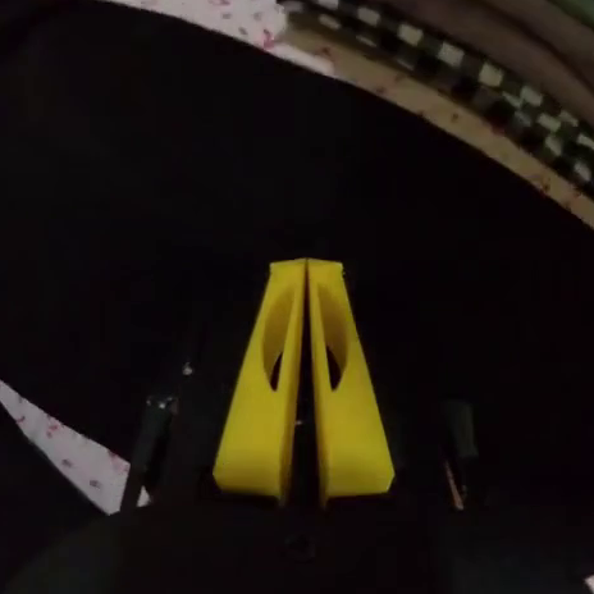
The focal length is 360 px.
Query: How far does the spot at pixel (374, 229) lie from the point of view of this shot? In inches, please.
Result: 6.9 inches
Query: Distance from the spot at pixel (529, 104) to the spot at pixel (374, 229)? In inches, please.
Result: 5.0 inches
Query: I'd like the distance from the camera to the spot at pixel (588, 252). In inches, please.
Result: 6.7 inches
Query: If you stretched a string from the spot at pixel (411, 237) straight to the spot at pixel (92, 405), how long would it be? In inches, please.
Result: 7.5 inches
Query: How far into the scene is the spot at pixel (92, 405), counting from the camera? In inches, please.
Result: 6.8 inches
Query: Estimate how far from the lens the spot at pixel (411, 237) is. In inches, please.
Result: 6.9 inches
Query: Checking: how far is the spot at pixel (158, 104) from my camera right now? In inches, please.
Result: 7.5 inches
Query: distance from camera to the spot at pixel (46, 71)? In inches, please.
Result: 7.8 inches
